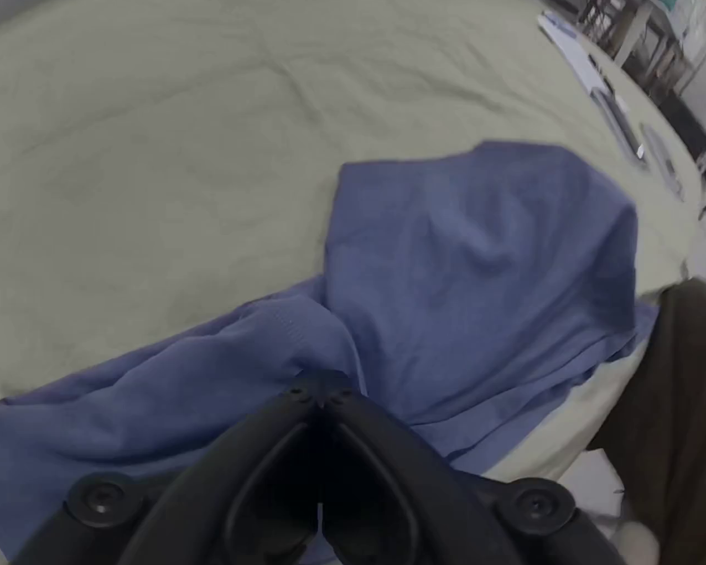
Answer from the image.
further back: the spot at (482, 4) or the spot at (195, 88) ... the spot at (482, 4)
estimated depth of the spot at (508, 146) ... 21.8cm
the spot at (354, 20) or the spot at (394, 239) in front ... the spot at (394, 239)
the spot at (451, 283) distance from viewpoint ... 16.9cm
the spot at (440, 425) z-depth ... 15.1cm
